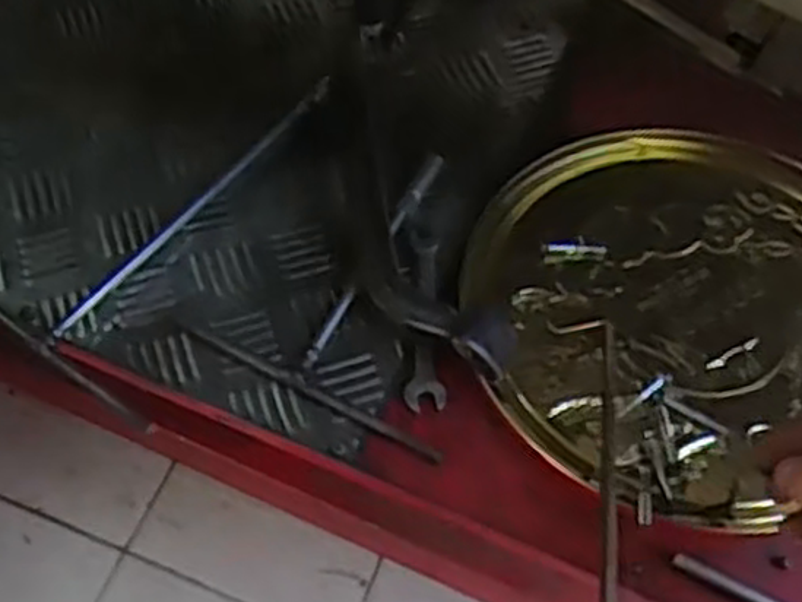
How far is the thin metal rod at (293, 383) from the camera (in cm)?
56.4
